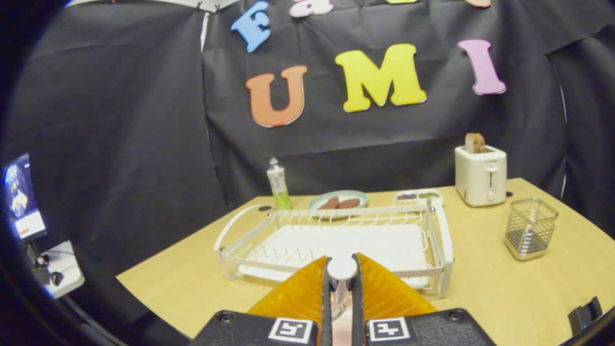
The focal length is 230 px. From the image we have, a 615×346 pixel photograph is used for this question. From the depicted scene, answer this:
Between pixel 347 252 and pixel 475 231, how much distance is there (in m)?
0.305

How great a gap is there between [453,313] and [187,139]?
114.8 cm

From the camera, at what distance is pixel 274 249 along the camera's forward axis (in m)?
0.475

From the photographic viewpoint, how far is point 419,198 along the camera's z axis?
670mm

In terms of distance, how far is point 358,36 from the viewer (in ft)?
2.667

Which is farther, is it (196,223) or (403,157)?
(196,223)

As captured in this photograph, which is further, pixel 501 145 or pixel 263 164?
pixel 263 164

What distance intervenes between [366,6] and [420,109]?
64.0cm

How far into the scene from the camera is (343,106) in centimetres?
90.7

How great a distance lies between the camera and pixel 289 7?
868 millimetres

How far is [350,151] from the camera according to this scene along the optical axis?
93.4 cm

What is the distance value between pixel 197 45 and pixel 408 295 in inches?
55.67

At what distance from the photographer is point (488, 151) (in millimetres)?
515

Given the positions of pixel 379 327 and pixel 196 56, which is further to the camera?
pixel 196 56

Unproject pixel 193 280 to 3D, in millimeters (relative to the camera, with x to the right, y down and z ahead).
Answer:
(-249, 254, 378)

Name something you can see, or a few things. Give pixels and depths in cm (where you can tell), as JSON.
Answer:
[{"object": "white toaster", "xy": [481, 175], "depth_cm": 48.0}, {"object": "spoon", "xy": [342, 270]}, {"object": "small plate", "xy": [341, 197]}, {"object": "small tray", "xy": [418, 195], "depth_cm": 69.5}, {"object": "wooden table", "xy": [505, 303], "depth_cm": 16.8}, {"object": "monitor", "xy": [22, 195]}]

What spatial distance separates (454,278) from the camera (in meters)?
0.277

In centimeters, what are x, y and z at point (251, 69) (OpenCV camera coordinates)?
(-30.0, -58.2, 100.2)
